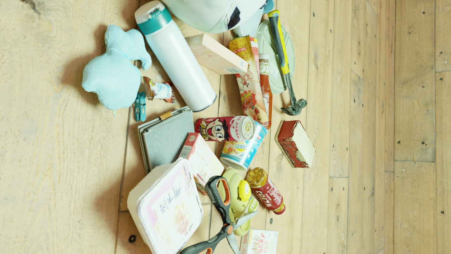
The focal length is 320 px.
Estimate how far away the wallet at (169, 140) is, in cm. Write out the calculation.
Opposite edges: (141, 150), (194, 127)
Real size ≈ 11.4 cm
Apparent size = √((194 − 141)² + (150 − 127)²) = 58 px
Depth = focal length × real size ÷ apparent size = 320 × 11.4 ÷ 58 = 62.9 cm
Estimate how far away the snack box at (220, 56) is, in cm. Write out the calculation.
Opposite edges: (185, 37), (239, 73)
Real size ≈ 14.3 cm
Apparent size = √((239 − 185)² + (73 − 37)²) = 65 px
Depth = focal length × real size ÷ apparent size = 320 × 14.3 ÷ 65 = 70.4 cm
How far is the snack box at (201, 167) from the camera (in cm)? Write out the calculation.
Opposite edges: (189, 133), (220, 175)
Real size ≈ 11.3 cm
Apparent size = √((220 − 189)² + (175 − 133)²) = 52 px
Depth = focal length × real size ÷ apparent size = 320 × 11.3 ÷ 52 = 69.5 cm
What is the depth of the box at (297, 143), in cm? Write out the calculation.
Opposite edges: (282, 120), (308, 167)
Real size ≈ 17.5 cm
Apparent size = √((308 − 282)² + (167 − 120)²) = 54 px
Depth = focal length × real size ÷ apparent size = 320 × 17.5 ÷ 54 = 103.7 cm
